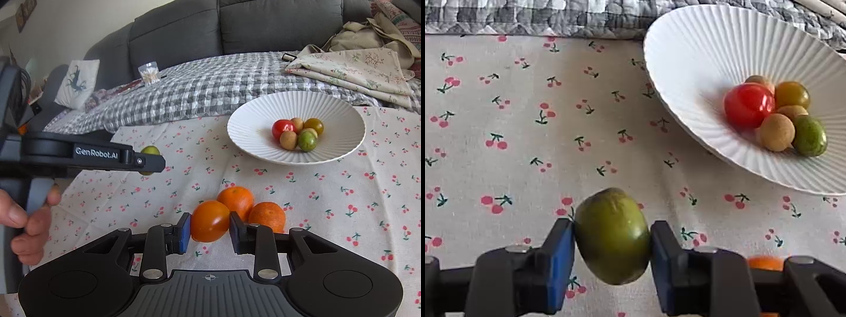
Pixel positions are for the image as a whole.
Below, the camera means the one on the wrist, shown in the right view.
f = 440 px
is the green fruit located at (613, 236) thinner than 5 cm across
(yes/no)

yes

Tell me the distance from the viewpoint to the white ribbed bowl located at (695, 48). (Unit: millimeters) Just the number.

359

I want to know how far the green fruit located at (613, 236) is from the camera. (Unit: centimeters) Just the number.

14.1

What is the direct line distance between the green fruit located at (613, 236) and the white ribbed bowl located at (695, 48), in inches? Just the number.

9.8

